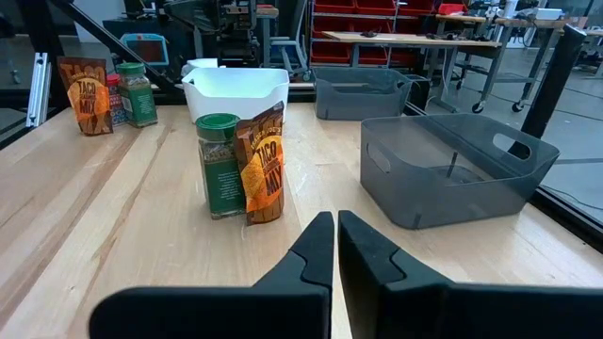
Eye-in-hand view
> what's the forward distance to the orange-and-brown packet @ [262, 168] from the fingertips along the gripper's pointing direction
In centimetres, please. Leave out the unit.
19.2
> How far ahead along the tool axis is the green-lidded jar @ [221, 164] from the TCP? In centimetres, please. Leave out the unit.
19.6
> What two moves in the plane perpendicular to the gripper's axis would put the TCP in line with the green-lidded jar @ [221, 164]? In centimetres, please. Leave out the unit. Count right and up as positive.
[-9.3, -4.8]
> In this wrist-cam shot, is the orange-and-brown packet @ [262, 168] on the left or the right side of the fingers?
left
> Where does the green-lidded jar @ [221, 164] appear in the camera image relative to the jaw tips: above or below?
above
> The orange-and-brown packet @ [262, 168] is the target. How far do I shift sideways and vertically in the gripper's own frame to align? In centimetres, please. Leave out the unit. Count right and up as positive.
[-5.1, -5.0]
